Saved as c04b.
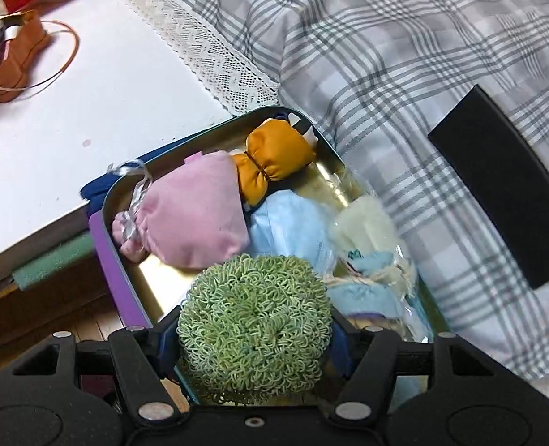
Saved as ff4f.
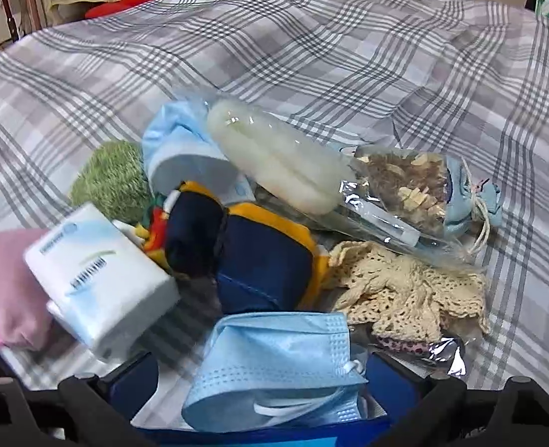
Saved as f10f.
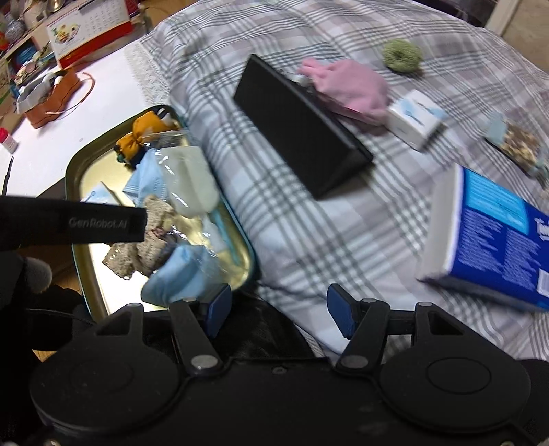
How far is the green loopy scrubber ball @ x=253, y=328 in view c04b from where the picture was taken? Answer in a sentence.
The depth is 114 mm.
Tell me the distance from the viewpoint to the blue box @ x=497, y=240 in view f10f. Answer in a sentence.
The depth is 145 mm.
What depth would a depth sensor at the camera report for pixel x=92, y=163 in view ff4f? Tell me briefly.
Roughly 228 mm.
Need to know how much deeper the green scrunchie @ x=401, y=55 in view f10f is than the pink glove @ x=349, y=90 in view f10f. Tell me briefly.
About 53 mm.
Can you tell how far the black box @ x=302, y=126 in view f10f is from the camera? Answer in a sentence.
Its depth is about 209 mm.
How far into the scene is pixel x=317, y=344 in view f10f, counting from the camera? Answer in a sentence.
The depth is 225 mm.
